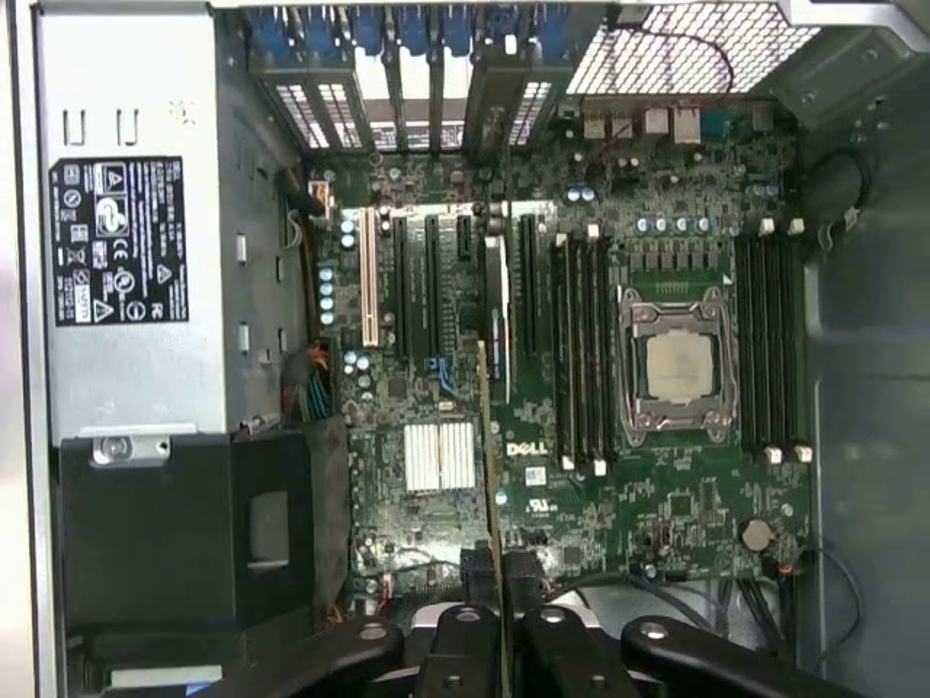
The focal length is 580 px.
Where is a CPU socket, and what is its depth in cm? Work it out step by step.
Position in the image: (676, 364)
Endpoints: (675, 302), (679, 429)
Size in the image = √((679 - 675)² + (429 - 302)²) = 127 px
Real size ≈ 8.3 cm
Depth = focal length × real size / size in the image = 580 × 8.3 / 127 = 37.9 cm
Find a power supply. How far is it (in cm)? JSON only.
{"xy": [131, 217], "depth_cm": 21.9}
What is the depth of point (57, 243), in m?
0.218
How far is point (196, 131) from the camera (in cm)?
22.1
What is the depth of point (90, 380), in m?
0.219
